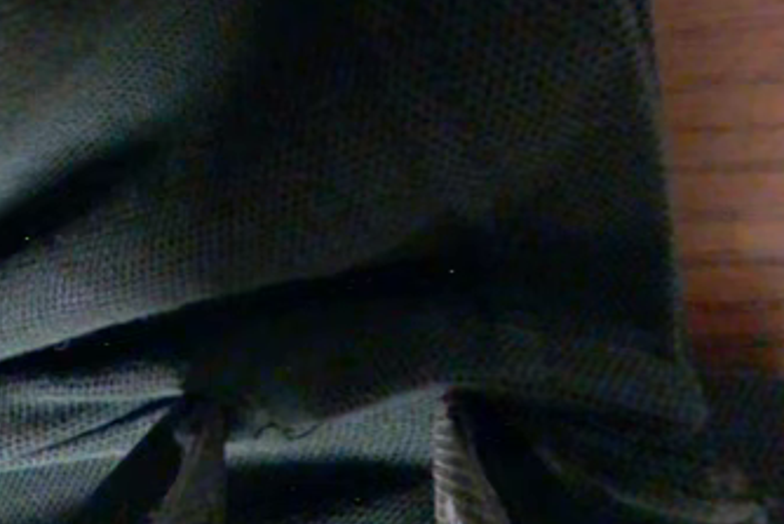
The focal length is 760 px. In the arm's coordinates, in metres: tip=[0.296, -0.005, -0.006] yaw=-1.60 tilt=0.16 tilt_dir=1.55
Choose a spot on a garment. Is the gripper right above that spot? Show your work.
Garment: pixel (125, 106)
Spot straight below the gripper: (327, 445)
Offset right in the image: about -0.021 m
Offset up in the image: about 0.043 m
Image right, in the arm's axes = (cos(yaw), sin(yaw)) = (cos(-1.60), sin(-1.60)) = (-0.029, -1.000)
Image up, in the arm's axes = (-sin(yaw), cos(yaw)) = (1.000, -0.029)
Move = offset right * image right + offset up * image up = -0.021 * (-0.029, -1.000) + 0.043 * (1.000, -0.029) = (0.044, 0.020) m
Target = tip + move = (0.296, -0.005) + (0.044, 0.020) = (0.340, 0.015) m
Distance to move = sqrt(0.044^2 + 0.020^2) = 0.048 m
Lined up (within 0.02 m)? 0.048 >= 0.02, so no
